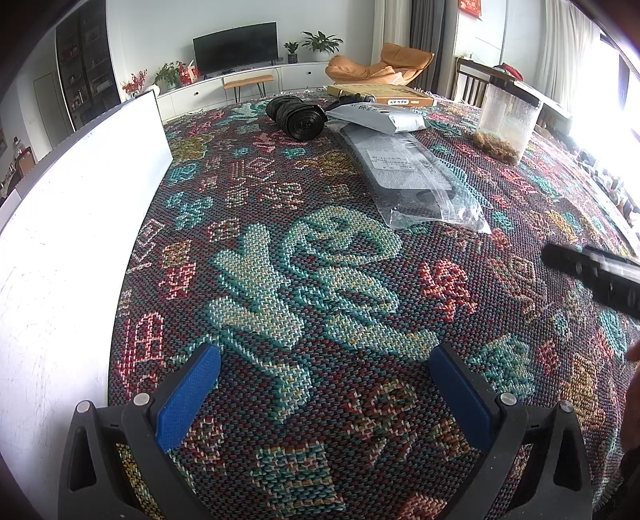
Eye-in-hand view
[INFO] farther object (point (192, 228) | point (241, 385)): point (192, 228)
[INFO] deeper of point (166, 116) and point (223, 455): point (166, 116)
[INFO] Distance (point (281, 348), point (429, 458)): 3.4 in
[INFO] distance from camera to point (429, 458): 3.1 in
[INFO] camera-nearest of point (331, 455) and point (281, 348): point (331, 455)
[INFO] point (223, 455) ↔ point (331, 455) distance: 1.9 in
